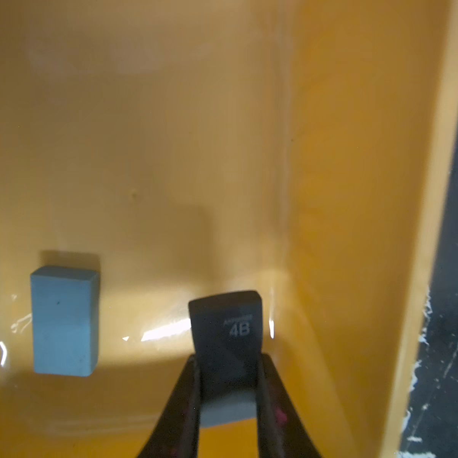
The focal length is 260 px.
Input: Please tell me how long the blue eraser is. Report lengths in inches. Tell me briefly.
Output: My estimate is 1.8 in.
